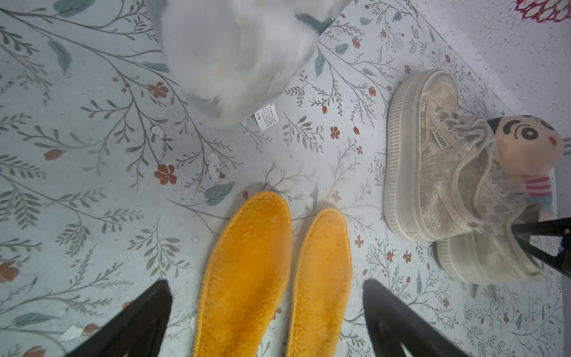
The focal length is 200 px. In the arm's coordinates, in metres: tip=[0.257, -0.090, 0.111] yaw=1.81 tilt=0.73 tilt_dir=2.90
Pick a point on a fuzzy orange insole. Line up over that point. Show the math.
Fuzzy orange insole: pixel (246, 274)
Where the gripper would land: (232, 253)
Offset right in the picture ≈ 0.013 m
Offset up in the picture ≈ -0.018 m
Picture right, in the arm's axes = (cos(yaw), sin(yaw)) = (cos(1.81), sin(1.81)) = (-0.237, 0.972)
Picture up, in the arm's axes = (-sin(yaw), cos(yaw)) = (-0.972, -0.237)
Move = offset right × picture right + offset up × picture up = 0.013 × (-0.237, 0.972) + (-0.018) × (-0.972, -0.237) = (0.014, 0.017) m
Goal = tip + move = (0.257, -0.090) + (0.014, 0.017) = (0.271, -0.073) m
Length of the move = √(0.014² + 0.017²) = 0.022 m
Lined up before moving (within 0.02 m)? 0.022 ≥ 0.02, so no
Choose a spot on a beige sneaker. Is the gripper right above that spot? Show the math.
Beige sneaker: pixel (439, 159)
Where the gripper would land: (232, 253)
Offset right in the picture ≈ 0.244 m
Offset up in the picture ≈ 0.092 m
Picture right, in the arm's axes = (cos(yaw), sin(yaw)) = (cos(1.81), sin(1.81)) = (-0.237, 0.972)
Picture up, in the arm's axes = (-sin(yaw), cos(yaw)) = (-0.972, -0.237)
Move = offset right × picture right + offset up × picture up = 0.244 × (-0.237, 0.972) + 0.092 × (-0.972, -0.237) = (-0.147, 0.215) m
Goal = tip + move = (0.257, -0.090) + (-0.147, 0.215) = (0.110, 0.125) m
Length of the move = √((-0.147)² + 0.215²) = 0.260 m
Lined up (within 0.02 m)? 0.260 ≥ 0.02, so no
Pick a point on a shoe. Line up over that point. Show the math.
Shoe: pixel (482, 257)
Where the gripper would land: (232, 253)
Offset right in the picture ≈ 0.341 m
Offset up in the picture ≈ -0.027 m
Picture right, in the arm's axes = (cos(yaw), sin(yaw)) = (cos(1.81), sin(1.81)) = (-0.237, 0.972)
Picture up, in the arm's axes = (-sin(yaw), cos(yaw)) = (-0.972, -0.237)
Move = offset right × picture right + offset up × picture up = 0.341 × (-0.237, 0.972) + (-0.027) × (-0.972, -0.237) = (-0.055, 0.338) m
Goal = tip + move = (0.257, -0.090) + (-0.055, 0.338) = (0.202, 0.248) m
Length of the move = √((-0.055)² + 0.338²) = 0.342 m
Lined up before moving (within 0.02 m)? 0.342 ≥ 0.02, so no
